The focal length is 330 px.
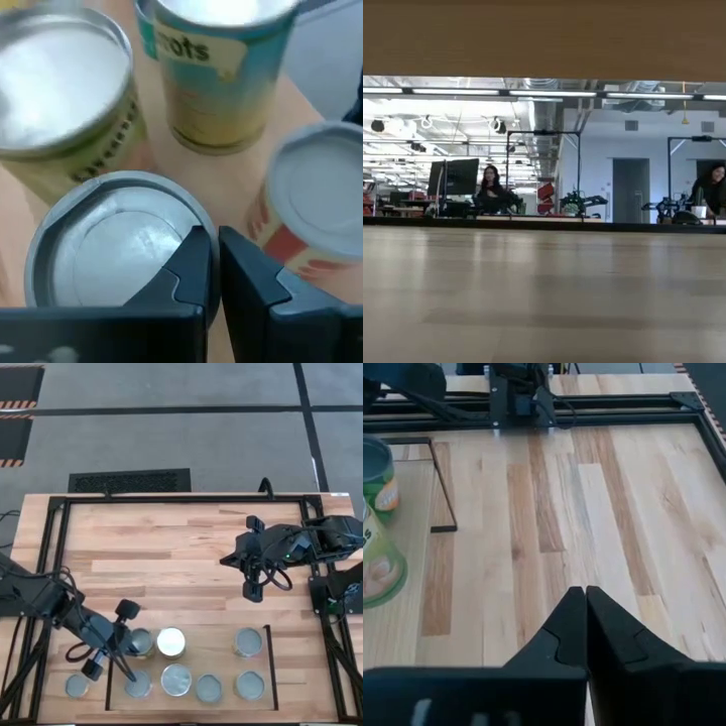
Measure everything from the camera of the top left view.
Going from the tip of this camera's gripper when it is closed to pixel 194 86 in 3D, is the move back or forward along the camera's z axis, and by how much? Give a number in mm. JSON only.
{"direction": "forward", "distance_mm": 48}

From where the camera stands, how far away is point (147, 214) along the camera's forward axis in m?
0.12

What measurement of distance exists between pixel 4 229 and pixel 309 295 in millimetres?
358

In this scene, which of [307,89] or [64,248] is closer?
[64,248]

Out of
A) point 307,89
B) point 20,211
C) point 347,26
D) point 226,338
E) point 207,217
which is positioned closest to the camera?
point 207,217

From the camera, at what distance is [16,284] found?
324 mm

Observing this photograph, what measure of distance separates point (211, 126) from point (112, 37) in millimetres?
75

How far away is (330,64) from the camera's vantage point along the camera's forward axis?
4.498ft

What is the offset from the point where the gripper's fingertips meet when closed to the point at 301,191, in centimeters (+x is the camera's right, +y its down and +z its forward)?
(4.1, -1.6, 3.1)

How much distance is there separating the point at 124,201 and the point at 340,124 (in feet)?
0.34

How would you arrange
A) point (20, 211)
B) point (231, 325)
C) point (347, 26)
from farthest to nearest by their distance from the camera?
point (347, 26) > point (20, 211) > point (231, 325)

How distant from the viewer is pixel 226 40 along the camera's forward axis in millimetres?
127

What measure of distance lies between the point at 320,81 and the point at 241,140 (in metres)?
1.31

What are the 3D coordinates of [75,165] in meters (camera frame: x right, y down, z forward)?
(-0.038, -0.006, 0.116)

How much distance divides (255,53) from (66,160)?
8.6 centimetres

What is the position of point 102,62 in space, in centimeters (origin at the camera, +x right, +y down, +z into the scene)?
(-3.0, -4.5, 12.3)

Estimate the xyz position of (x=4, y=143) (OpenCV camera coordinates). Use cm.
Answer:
(-5.6, -1.2, 10.4)

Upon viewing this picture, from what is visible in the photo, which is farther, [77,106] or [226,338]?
[226,338]

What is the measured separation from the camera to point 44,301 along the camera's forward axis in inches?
4.25

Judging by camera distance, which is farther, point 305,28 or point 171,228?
point 305,28

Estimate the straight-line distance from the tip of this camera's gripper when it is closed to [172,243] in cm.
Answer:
1.4

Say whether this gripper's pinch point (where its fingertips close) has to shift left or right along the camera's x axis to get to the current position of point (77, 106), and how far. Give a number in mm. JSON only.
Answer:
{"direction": "left", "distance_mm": 47}

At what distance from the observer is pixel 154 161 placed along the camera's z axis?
20.6 centimetres

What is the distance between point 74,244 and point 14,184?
0.973 feet

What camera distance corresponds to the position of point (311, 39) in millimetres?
1431

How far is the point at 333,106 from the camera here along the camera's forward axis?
1269 millimetres

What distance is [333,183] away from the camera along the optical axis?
5.61 inches
